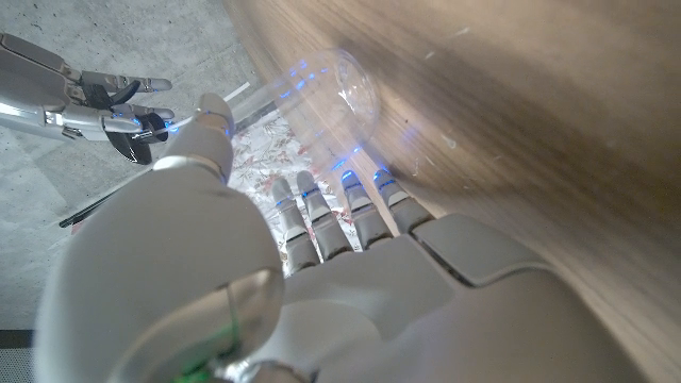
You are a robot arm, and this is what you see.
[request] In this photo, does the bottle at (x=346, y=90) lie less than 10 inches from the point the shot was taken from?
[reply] yes
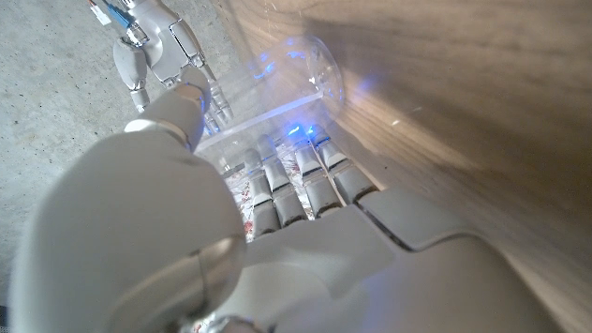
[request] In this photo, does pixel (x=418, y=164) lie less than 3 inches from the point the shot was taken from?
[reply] no
